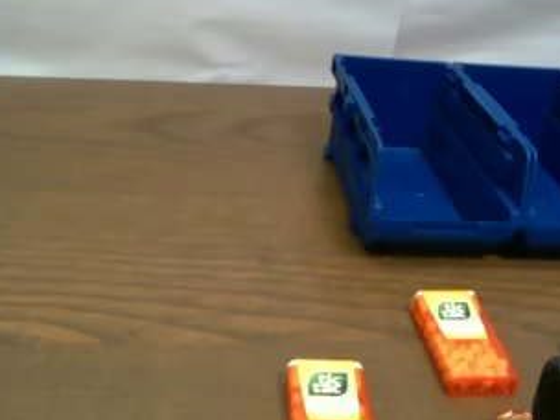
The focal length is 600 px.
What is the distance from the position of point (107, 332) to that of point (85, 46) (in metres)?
0.349

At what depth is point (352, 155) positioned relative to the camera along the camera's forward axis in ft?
1.369

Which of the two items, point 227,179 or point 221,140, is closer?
point 227,179

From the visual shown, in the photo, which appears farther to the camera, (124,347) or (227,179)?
(227,179)

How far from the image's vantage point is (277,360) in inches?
12.73

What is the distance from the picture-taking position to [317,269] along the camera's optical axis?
38.8 cm

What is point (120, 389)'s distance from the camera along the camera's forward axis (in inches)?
11.62

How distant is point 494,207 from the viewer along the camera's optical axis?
40.1 cm

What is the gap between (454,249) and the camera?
0.413 metres

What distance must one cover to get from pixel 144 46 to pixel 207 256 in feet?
0.935

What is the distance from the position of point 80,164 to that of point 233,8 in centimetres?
22.3

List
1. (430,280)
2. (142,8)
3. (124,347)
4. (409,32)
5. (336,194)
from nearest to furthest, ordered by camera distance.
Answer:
(124,347), (430,280), (336,194), (142,8), (409,32)

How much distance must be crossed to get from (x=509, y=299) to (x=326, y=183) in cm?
15.8

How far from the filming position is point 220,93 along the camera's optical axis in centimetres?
59.4

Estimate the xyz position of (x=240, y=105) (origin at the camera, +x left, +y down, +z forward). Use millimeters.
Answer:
(39, -101, 575)

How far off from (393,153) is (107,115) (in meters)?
0.256

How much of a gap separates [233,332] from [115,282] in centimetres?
7.9

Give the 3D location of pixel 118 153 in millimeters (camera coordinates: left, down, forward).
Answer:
(131, -46, 476)

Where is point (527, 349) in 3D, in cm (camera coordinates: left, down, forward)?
(-13.8, 7.8, 35.2)

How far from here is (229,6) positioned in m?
0.563

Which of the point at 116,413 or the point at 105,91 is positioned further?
the point at 105,91

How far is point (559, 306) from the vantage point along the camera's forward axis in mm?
384

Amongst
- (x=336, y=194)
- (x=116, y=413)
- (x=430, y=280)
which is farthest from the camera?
(x=336, y=194)
